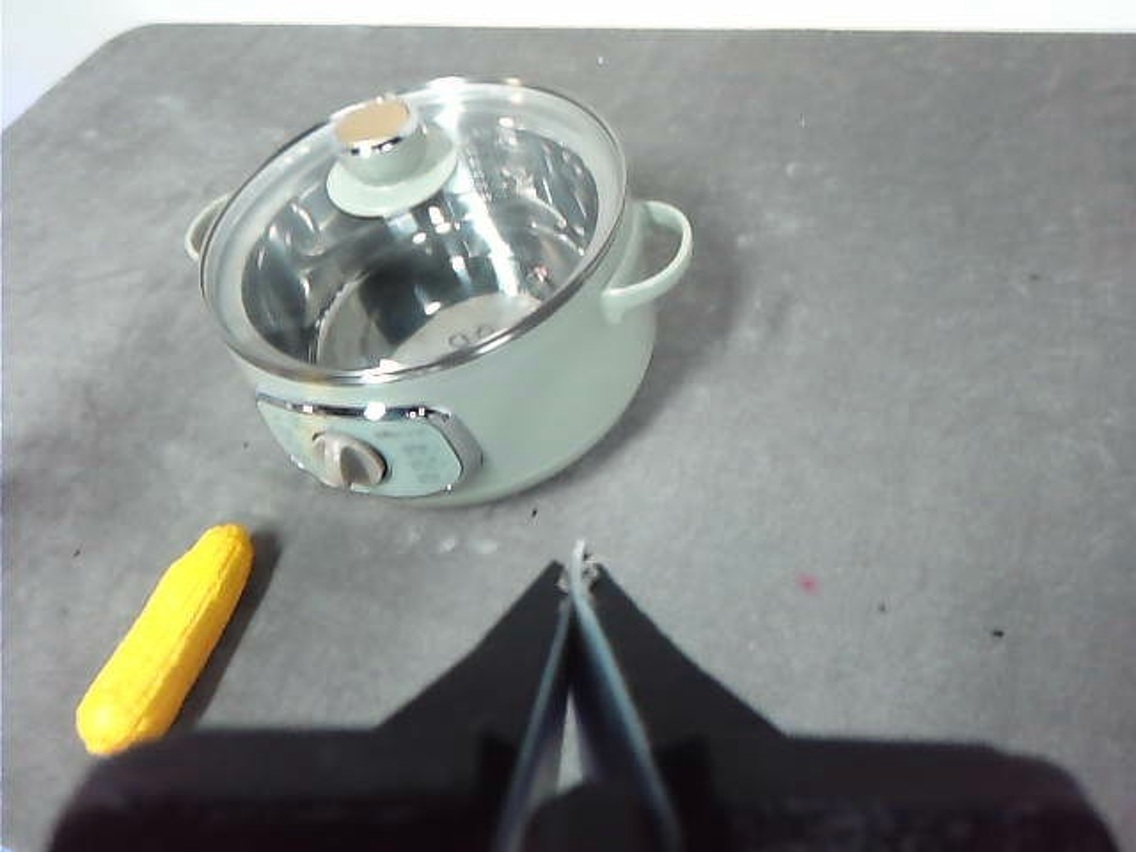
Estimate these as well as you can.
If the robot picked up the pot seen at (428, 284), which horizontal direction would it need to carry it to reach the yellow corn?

Left

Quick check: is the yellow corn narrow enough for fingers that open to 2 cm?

No

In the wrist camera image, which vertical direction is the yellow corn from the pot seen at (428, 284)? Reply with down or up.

Down

